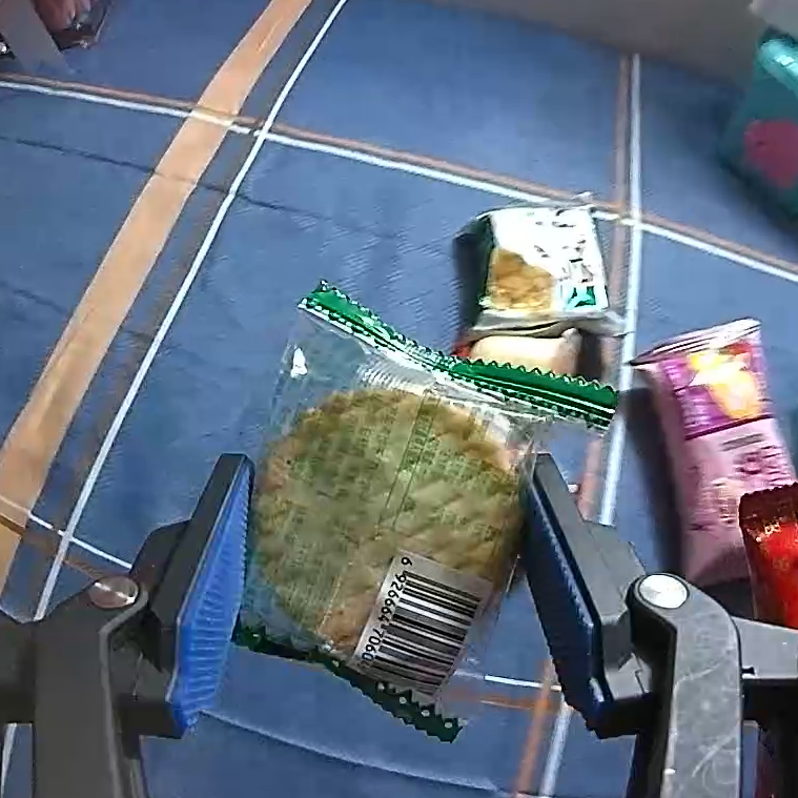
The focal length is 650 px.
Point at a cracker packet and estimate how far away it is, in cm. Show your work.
Pixel: (385, 514)
Edges: (258, 466), (515, 559)
Size in pixels = √((515 - 258)² + (559 - 466)²) = 273 px
Physical size ≈ 4.9 cm
Depth = focal length · physical size / size in pixels = 650 · 4.9 / 273 = 11.7 cm
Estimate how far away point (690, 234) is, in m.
0.315
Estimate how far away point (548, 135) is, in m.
0.346
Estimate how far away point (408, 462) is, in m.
0.111
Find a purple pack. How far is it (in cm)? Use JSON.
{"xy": [707, 377], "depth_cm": 23.7}
